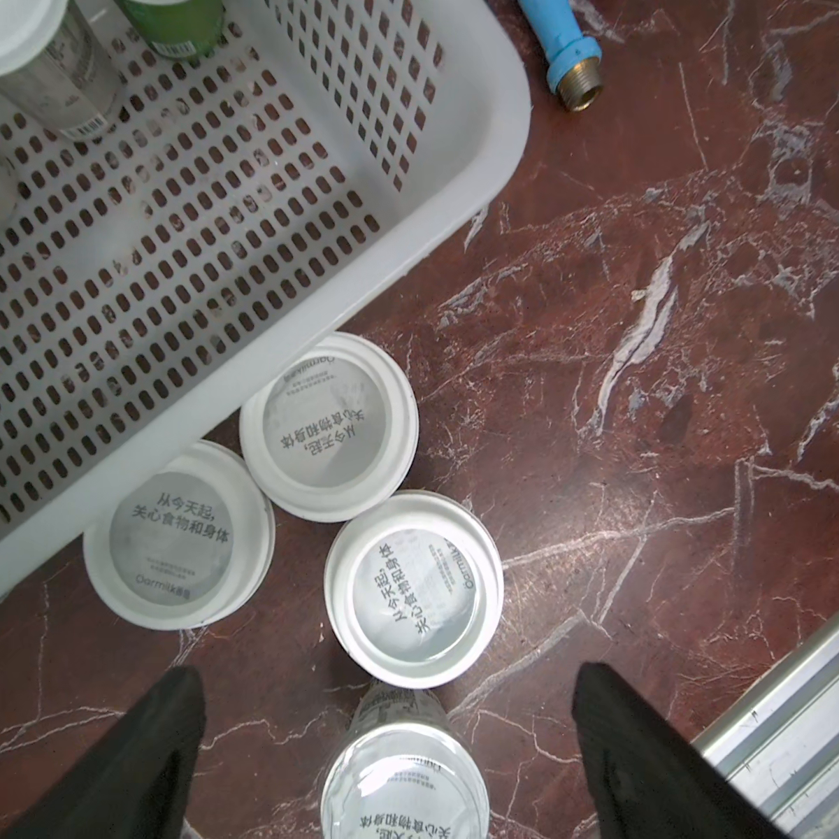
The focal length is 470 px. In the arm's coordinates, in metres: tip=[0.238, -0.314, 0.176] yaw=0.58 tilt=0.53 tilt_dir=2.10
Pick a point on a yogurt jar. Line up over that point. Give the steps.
Yogurt jar: pixel (413, 578)
Spot straight below the gripper: (379, 566)
Offset right in the picture: about 0.014 m
Offset up in the picture: about -0.006 m
Picture right, in the arm's axes = (cos(yaw), sin(yaw)) = (cos(0.58), sin(0.58)) = (0.836, 0.548)
Picture up, in the arm's axes = (-sin(yaw), cos(yaw)) = (-0.548, 0.836)
Move = offset right * picture right + offset up * picture up = 0.014 * (0.836, 0.548) + (-0.006) * (-0.548, 0.836) = (0.015, 0.003) m
Target = tip + move = (0.238, -0.314) + (0.015, 0.003) = (0.253, -0.311) m
Length of the move = sqrt(0.015^2 + 0.003^2) = 0.015 m
Lined up already (within 0.02 m)? 0.015 < 0.02, so yes
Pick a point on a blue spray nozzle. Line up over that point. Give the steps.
Blue spray nozzle: pixel (572, 50)
Spot straight below the gripper: (379, 566)
Offset right in the picture: about 0.102 m
Offset up in the picture: about 0.237 m
Picture right, in the arm's axes = (cos(yaw), sin(yaw)) = (cos(0.58), sin(0.58)) = (0.836, 0.548)
Picture up, in the arm's axes = (-sin(yaw), cos(yaw)) = (-0.548, 0.836)
Move = offset right * picture right + offset up * picture up = 0.102 * (0.836, 0.548) + 0.237 * (-0.548, 0.836) = (-0.045, 0.254) m
Target = tip + move = (0.238, -0.314) + (-0.045, 0.254) = (0.193, -0.060) m
Length of the move = sqrt((-0.045)^2 + 0.254^2) = 0.258 m
Lined up already (within 0.02 m)? 0.258 >= 0.02, so no
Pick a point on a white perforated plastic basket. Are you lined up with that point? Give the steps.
White perforated plastic basket: pixel (292, 164)
Spot straight below the gripper: (379, 566)
Offset right in the picture: about -0.046 m
Offset up in the picture: about 0.192 m
Picture right, in the arm's axes = (cos(yaw), sin(yaw)) = (cos(0.58), sin(0.58)) = (0.836, 0.548)
Picture up, in the arm's axes = (-sin(yaw), cos(yaw)) = (-0.548, 0.836)
Move = offset right * picture right + offset up * picture up = -0.046 * (0.836, 0.548) + 0.192 * (-0.548, 0.836) = (-0.144, 0.135) m
Target = tip + move = (0.238, -0.314) + (-0.144, 0.135) = (0.094, -0.179) m
Length of the move = sqrt((-0.144)^2 + 0.135^2) = 0.197 m
Lined up (within 0.02 m)? 0.197 >= 0.02, so no
